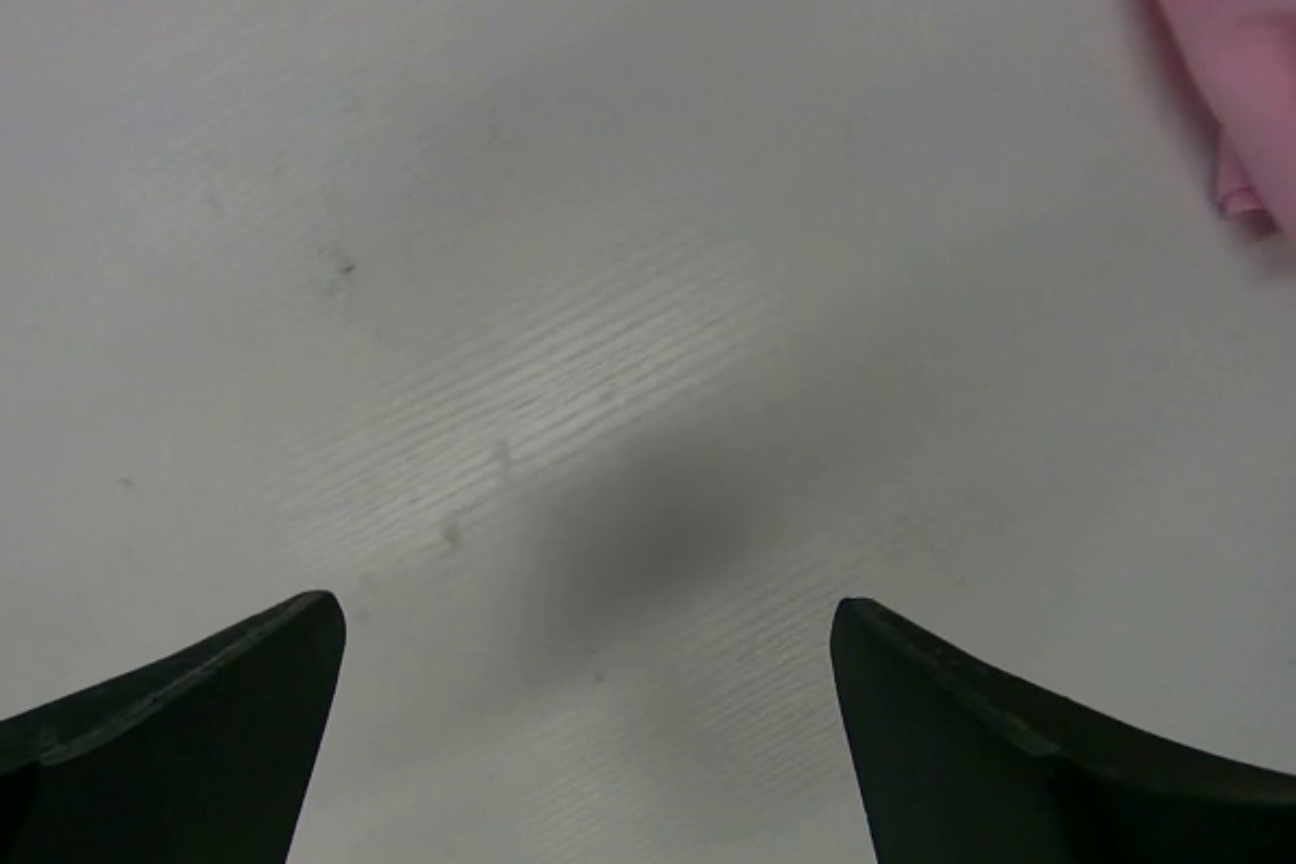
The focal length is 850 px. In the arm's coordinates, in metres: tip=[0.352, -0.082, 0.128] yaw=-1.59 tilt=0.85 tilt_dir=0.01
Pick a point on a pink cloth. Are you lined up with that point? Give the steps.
Pink cloth: pixel (1246, 33)
Going straight down, the gripper lands at: (610, 560)
Gap right in the picture ≈ 0.158 m
Gap up in the picture ≈ 0.135 m
Picture right, in the arm's axes = (cos(yaw), sin(yaw)) = (cos(-1.59), sin(-1.59)) = (-0.019, -1.000)
Picture up, in the arm's axes = (-sin(yaw), cos(yaw)) = (1.000, -0.019)
Move = gap right × picture right + gap up × picture up = 0.158 × (-0.019, -1.000) + 0.135 × (1.000, -0.019) = (0.132, -0.161) m
Goal = tip + move = (0.352, -0.082) + (0.132, -0.161) = (0.484, -0.243) m
Length of the move = √(0.132² + (-0.161)²) = 0.208 m
Lined up (within 0.02 m)? 0.208 ≥ 0.02, so no
